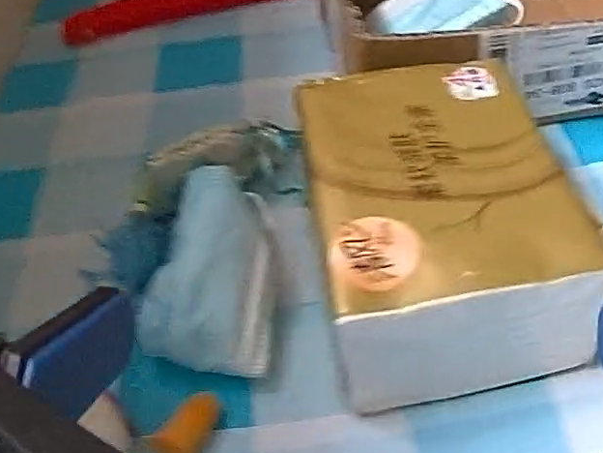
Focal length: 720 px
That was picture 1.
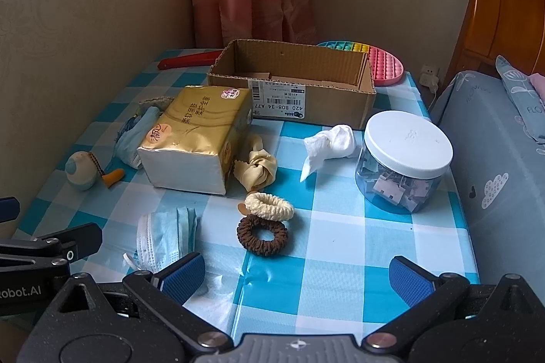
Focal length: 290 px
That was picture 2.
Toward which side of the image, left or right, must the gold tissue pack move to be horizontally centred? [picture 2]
right
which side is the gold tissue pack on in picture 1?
right
